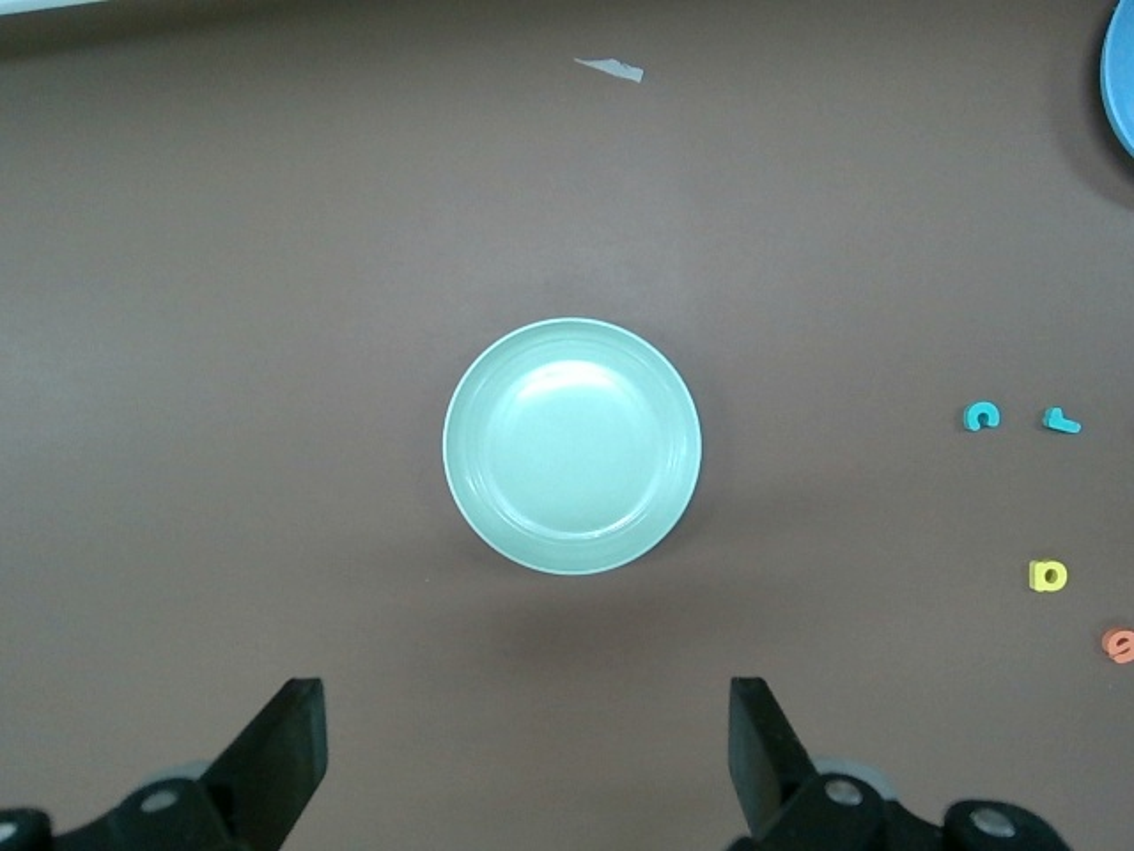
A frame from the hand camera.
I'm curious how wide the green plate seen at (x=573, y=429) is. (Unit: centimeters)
19.8 centimetres
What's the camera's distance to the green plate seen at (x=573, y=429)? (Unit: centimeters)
54.2 centimetres
